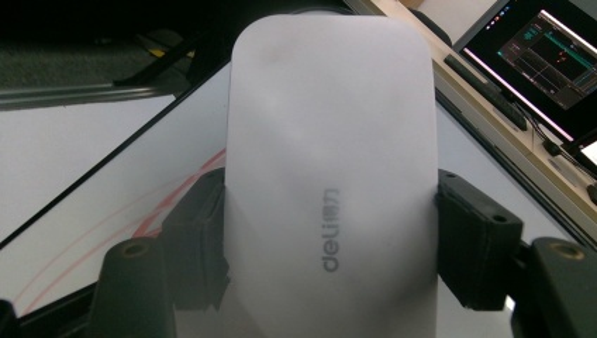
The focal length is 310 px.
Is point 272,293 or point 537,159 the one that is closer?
point 272,293

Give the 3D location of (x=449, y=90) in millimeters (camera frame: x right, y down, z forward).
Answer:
(571, -293, 1145)

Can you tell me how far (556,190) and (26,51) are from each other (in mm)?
2030

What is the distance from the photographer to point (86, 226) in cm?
14.3

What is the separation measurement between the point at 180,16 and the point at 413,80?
1.76 m

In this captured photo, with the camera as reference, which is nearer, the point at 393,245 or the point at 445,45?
the point at 393,245

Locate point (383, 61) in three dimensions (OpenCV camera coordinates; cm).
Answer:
(2.5, -3.1, 8.9)

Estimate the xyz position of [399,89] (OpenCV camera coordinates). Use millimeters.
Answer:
(29, -23, 88)

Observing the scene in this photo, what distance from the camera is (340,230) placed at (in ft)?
0.27

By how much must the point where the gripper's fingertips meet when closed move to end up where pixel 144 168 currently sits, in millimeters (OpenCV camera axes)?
(-81, -7, 31)

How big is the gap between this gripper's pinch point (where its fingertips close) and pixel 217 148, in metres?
0.05

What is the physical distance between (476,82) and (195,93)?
1403 mm

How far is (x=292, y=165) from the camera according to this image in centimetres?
8.5

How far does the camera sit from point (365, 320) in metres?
0.08

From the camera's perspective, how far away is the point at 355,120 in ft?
0.28

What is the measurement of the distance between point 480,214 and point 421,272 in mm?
23

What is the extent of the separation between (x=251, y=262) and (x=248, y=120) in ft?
0.13

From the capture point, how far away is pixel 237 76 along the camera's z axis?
90 mm

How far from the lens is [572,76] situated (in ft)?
3.87

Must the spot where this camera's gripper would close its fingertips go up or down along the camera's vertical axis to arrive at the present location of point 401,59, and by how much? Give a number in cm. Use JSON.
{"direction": "up", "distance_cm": 3.8}

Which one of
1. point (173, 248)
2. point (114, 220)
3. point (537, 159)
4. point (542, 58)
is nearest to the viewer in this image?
point (173, 248)

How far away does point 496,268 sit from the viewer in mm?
68

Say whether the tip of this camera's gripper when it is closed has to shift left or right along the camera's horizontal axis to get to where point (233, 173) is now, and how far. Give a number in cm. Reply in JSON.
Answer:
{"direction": "left", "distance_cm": 2.7}

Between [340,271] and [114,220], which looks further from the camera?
[114,220]

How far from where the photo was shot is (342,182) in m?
0.08

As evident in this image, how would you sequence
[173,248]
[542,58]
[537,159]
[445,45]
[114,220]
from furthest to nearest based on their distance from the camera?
[445,45]
[542,58]
[537,159]
[114,220]
[173,248]

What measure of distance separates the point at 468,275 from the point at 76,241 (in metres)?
0.16
